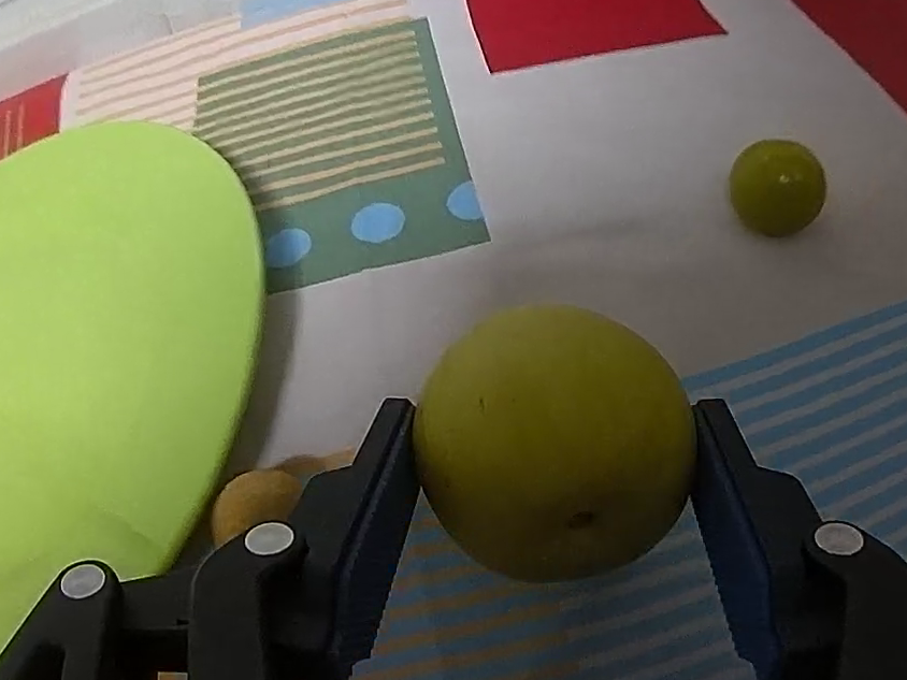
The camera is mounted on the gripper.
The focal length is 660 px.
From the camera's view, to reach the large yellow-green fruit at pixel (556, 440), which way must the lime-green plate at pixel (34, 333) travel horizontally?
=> right
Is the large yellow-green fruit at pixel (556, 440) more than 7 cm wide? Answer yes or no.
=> no
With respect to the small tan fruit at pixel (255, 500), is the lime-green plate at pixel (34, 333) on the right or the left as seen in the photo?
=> left
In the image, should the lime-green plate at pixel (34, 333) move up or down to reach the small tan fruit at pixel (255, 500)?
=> down
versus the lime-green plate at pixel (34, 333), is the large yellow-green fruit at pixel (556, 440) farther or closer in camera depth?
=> closer
